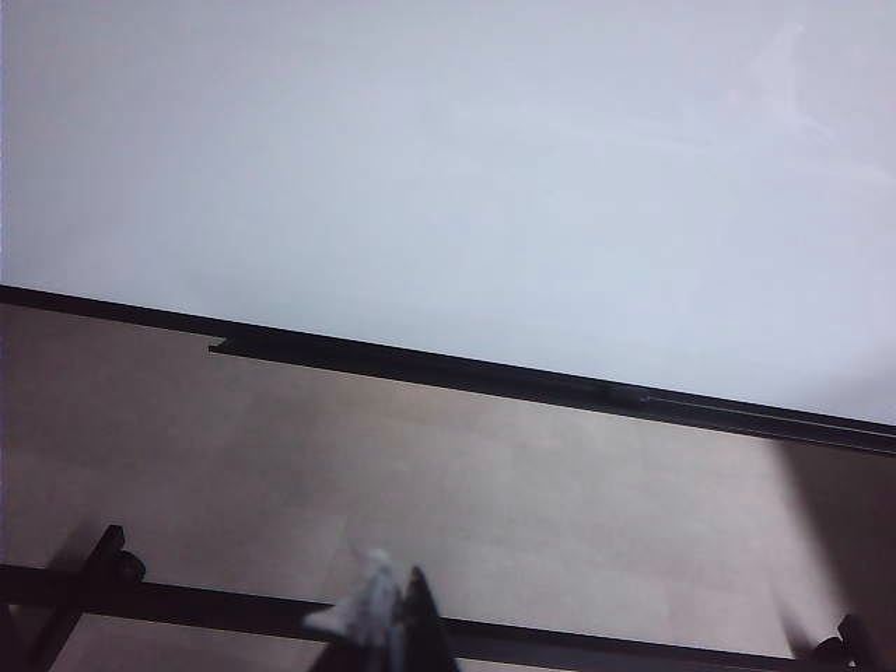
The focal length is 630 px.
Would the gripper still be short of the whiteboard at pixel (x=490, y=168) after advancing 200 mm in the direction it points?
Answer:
Yes.
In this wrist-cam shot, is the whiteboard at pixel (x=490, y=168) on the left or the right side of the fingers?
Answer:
Right!
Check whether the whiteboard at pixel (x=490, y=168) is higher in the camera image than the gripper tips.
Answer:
Yes.
